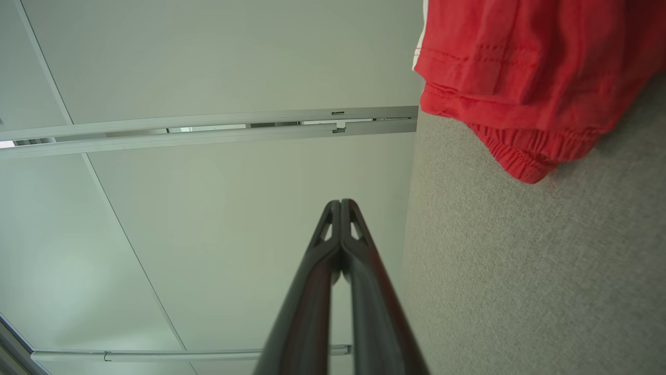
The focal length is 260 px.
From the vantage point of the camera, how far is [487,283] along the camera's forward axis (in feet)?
0.77

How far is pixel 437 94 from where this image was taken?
18.1 centimetres

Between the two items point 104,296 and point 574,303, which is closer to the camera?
point 574,303

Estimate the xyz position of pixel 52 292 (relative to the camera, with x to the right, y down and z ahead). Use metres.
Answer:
(-1.036, 0.400, 0.888)

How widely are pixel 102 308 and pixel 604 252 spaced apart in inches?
53.62

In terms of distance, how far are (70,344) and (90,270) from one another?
541 millimetres

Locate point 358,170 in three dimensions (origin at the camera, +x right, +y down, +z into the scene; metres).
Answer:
(0.073, -0.039, 0.710)

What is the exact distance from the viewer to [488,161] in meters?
0.22

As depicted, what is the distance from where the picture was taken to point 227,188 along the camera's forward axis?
2.345 ft

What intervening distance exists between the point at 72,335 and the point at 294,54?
1.43 m

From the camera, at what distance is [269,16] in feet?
1.78

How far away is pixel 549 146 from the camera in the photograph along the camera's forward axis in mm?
128

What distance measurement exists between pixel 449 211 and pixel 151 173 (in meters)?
0.74

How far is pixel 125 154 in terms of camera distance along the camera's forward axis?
660 mm

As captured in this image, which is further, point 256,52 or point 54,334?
point 54,334

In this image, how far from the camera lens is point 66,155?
2.158 feet

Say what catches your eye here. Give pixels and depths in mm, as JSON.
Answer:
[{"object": "garment", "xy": [520, 68], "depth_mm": 106}]

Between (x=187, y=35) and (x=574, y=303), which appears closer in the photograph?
(x=574, y=303)
